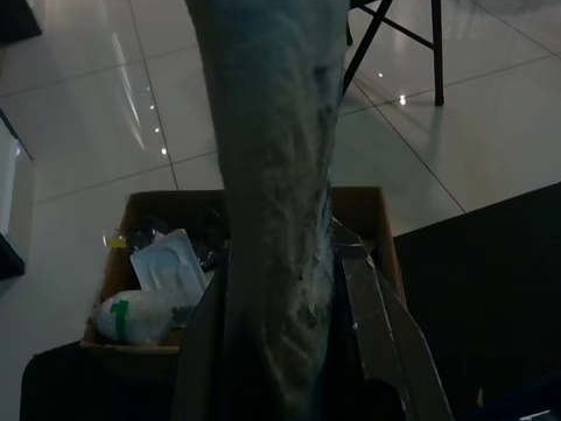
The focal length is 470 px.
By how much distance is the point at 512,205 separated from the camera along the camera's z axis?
0.91 metres

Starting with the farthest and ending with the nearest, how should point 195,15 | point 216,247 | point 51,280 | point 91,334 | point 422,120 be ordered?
1. point 422,120
2. point 51,280
3. point 216,247
4. point 91,334
5. point 195,15

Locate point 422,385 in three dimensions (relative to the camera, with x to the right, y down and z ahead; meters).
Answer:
(0.019, 0.024, 0.064)

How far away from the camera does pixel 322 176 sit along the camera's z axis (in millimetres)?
62

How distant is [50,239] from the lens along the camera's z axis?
92.2cm

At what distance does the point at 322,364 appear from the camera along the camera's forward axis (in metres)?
0.07

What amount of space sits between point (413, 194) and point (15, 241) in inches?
31.32

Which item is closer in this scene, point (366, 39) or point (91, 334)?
point (91, 334)

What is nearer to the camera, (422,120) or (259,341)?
(259,341)

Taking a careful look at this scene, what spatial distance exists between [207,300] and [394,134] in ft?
3.43

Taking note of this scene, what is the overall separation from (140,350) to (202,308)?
559 millimetres

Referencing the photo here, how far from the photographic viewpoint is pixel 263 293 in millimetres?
61

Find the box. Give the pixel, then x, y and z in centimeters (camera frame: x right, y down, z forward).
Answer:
(369,216), at (14.3, 0.9, 75.8)

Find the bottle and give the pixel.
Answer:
[279,144]

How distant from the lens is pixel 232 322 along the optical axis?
6.7cm

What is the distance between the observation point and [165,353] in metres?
0.58

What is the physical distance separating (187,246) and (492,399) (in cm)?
48.8

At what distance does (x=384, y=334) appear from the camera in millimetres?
68

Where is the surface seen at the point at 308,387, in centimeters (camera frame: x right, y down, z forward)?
(0.4, 2.6, 6.7)
